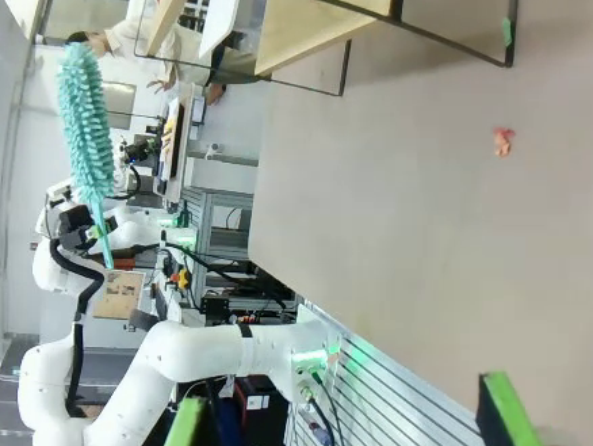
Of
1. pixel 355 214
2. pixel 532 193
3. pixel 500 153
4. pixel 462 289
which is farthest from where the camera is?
pixel 355 214

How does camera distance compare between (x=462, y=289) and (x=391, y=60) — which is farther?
(x=391, y=60)

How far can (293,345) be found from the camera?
1.058 metres

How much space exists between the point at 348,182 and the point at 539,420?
19.38 inches

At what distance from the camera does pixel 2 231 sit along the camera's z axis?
16.264 feet

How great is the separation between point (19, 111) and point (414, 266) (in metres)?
5.711

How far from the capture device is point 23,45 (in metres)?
4.772

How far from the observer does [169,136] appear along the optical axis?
8.099 feet

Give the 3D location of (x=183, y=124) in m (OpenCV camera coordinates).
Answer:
(-0.563, -0.491, 2.343)

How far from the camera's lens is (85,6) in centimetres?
508.7

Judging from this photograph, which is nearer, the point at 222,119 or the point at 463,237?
the point at 463,237

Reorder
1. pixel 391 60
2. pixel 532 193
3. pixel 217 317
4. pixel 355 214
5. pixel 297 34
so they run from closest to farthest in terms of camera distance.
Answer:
pixel 532 193, pixel 297 34, pixel 391 60, pixel 355 214, pixel 217 317

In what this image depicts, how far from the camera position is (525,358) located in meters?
0.424

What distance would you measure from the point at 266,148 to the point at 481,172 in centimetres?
75.3

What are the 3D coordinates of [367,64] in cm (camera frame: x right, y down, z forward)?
(11.4, -26.2, 76.6)

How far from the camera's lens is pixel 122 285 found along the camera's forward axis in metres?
3.351

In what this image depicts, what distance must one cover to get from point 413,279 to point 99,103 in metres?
0.569

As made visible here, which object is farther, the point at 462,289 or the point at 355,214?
the point at 355,214

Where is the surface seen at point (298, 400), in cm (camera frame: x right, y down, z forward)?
(0.1, 40.8, 106.9)

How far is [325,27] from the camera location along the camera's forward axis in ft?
1.771

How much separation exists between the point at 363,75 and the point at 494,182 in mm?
362

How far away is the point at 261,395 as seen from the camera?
236.2 cm

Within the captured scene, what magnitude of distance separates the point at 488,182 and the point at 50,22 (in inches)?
235.53
